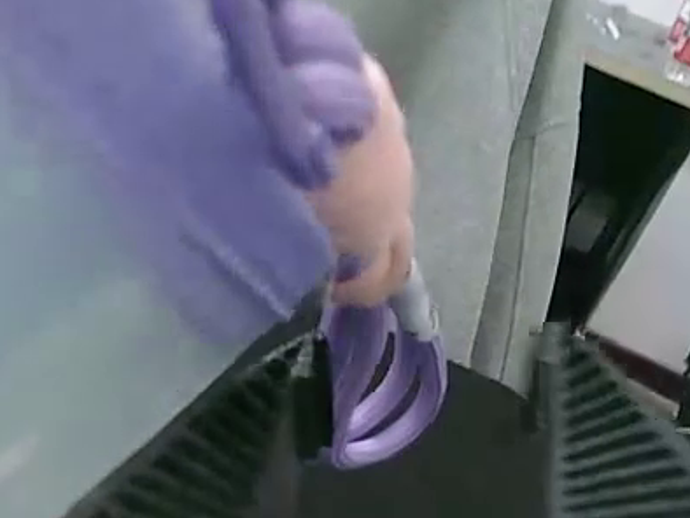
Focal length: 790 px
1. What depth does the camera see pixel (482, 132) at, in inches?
22.2 in.
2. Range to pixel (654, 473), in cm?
9.3 cm.
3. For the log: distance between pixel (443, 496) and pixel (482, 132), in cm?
29.6 cm.
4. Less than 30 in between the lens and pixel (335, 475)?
Yep.
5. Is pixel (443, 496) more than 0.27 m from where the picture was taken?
Yep.
